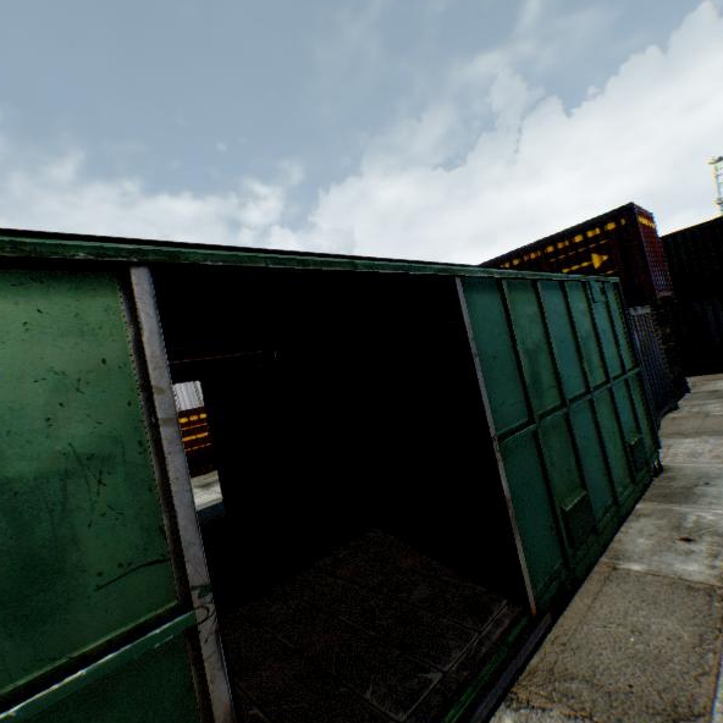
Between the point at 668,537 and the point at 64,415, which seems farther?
the point at 668,537

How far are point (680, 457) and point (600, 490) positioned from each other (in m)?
3.80

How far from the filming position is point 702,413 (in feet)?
32.8

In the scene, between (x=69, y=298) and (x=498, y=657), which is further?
(x=498, y=657)

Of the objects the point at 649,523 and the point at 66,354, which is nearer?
the point at 66,354

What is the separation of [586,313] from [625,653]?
13.8 ft

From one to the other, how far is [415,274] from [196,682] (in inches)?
111

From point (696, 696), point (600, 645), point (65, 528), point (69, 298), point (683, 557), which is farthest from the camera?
point (683, 557)

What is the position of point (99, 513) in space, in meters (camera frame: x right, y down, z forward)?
(-1.05, 0.61, 1.57)

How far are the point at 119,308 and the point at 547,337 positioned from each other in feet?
14.5

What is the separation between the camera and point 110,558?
61.8 inches

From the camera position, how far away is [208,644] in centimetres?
170

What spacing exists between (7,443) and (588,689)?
405 cm

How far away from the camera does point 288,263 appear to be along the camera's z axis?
2305mm

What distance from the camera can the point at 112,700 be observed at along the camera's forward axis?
1.50 meters

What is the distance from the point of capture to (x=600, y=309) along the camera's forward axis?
20.4ft

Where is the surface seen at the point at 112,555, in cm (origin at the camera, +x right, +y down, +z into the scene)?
(-100, 78, 158)

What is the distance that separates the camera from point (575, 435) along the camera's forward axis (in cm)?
463

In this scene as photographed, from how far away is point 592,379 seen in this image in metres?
5.47

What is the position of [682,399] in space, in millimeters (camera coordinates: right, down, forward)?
(9827, 1156, 11998)

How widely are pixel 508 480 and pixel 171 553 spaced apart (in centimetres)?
289

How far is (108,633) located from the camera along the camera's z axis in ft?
5.00

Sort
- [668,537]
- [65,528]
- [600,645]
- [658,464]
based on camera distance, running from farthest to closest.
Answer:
[658,464] > [668,537] > [600,645] > [65,528]
